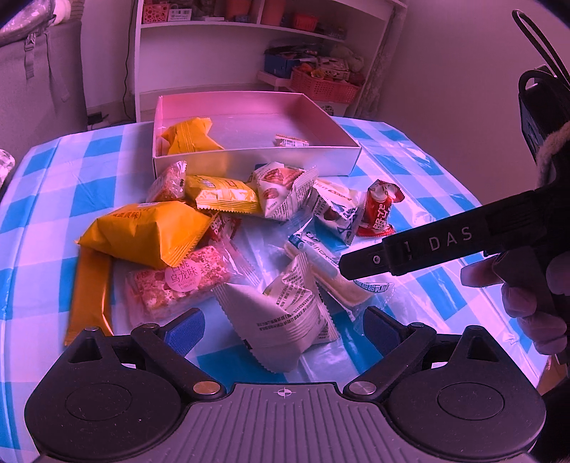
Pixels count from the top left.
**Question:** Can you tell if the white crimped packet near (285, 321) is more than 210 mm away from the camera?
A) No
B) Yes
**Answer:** A

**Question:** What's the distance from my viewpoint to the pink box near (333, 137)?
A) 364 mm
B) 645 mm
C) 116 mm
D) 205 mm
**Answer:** A

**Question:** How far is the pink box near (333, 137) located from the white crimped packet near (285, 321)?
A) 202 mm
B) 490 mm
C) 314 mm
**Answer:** C

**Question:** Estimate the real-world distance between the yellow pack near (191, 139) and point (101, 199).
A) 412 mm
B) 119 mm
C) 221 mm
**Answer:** B

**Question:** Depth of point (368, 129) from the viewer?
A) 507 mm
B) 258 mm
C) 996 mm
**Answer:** A

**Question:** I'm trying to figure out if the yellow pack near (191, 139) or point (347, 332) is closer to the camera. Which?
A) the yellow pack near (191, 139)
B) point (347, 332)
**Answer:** B

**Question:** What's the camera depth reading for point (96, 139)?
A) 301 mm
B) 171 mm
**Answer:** A

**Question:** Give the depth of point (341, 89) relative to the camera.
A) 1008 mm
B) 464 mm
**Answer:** A

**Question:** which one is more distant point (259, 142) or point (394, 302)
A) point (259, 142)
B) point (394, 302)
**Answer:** A

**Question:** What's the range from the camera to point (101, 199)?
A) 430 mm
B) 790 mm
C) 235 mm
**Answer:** C

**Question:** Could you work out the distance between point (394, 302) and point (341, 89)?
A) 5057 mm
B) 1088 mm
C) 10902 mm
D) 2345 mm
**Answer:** B

